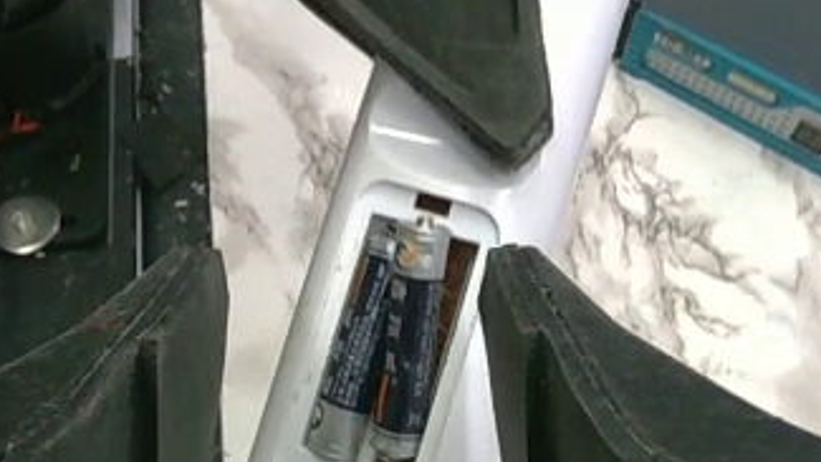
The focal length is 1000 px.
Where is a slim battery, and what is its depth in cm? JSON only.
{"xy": [342, 412], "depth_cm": 17.9}
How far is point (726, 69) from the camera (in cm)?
46.4
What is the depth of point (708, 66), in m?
0.470
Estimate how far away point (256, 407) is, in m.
0.393
